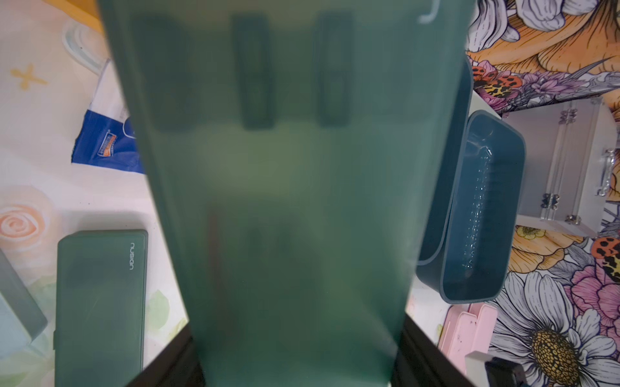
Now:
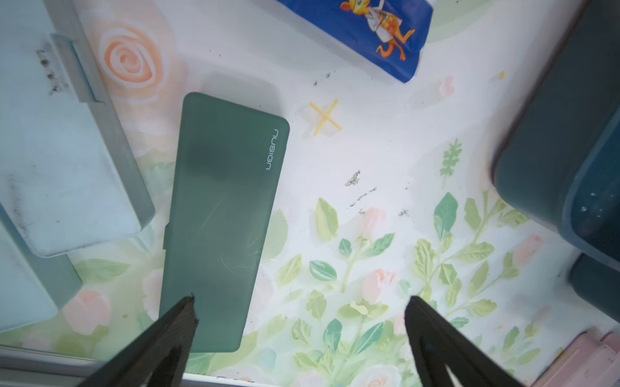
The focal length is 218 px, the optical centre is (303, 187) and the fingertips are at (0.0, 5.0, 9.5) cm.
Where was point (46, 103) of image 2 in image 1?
out of view
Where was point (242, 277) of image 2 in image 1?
[127, 351]
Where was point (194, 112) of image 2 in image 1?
[67, 248]
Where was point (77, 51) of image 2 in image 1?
out of view
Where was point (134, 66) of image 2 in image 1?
[21, 226]
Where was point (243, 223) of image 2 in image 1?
[120, 310]
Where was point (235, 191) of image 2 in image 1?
[109, 290]
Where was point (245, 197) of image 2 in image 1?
[118, 291]
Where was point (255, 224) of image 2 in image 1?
[130, 309]
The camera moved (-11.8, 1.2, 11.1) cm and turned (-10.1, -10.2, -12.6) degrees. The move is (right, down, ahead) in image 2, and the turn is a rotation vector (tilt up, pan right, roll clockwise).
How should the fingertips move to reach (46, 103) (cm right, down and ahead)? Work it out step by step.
Match in image 1: out of view, so can't triangulate
Depth ~ 11.5 cm
Right of the camera ~ -13.6 cm
Down from the camera ~ -4.2 cm
Offset = (right, down, depth) - fingertips = (-13.6, -4.2, 11.5) - (0.0, 5.0, 9.5) = (-13.6, -9.2, 2.0) cm
Between the fingers? no
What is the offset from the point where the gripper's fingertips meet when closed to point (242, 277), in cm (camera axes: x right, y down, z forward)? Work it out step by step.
Match in image 1: (127, 351)
Lens distortion: small
Without the rotation = (127, 351) rotated by (10.1, 10.2, 12.6) degrees = (174, 254)
Parallax in x = 174 - 242 = -68 px
Pixels from centre = 174 - 303 = -129 px
Depth = (focal length * move right - pixels from centre * move ahead) / parallax = (218 * (-11.8) - (-129) * 11.1) / (-68) = (-2572.4 - (-1431.9)) / (-68) = -1140.5 / (-68) = 16.8 cm
Right of the camera ~ -4.7 cm
Down from the camera ~ 6.5 cm
Offset = (right, down, depth) - fingertips = (-4.7, 6.5, 16.8) - (0.0, 5.0, 9.5) = (-4.7, 1.5, 7.3) cm
Between the fingers? no
